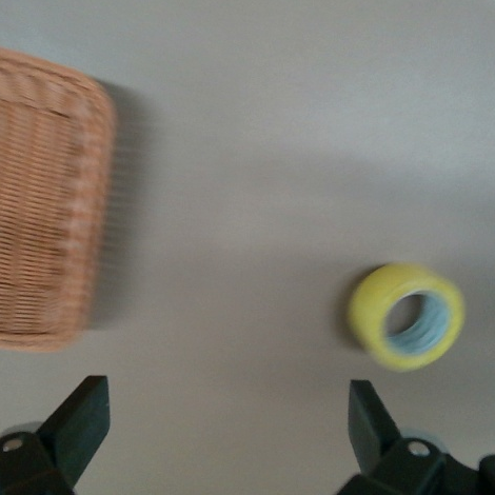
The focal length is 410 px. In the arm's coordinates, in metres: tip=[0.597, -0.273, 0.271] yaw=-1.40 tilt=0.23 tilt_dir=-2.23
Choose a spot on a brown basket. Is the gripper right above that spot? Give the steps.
Brown basket: at (14, 126)
Going straight down, the gripper lands at: (203, 241)
Error right in the image ≈ -0.163 m
Error up in the image ≈ 0.118 m
Image right, in the arm's axes = (cos(yaw), sin(yaw)) = (cos(-1.40), sin(-1.40)) = (0.170, -0.985)
Image up, in the arm's axes = (-sin(yaw), cos(yaw)) = (0.985, 0.170)
Move = error right · image right + error up · image up = -0.163 · (0.170, -0.985) + 0.118 · (0.985, 0.170) = (0.089, 0.181) m
New position = tip + move = (0.597, -0.273) + (0.089, 0.181) = (0.686, -0.092) m
Length of the move = √(0.089² + 0.181²) = 0.202 m
Lined up (within 0.02 m)? 0.202 ≥ 0.02, so no
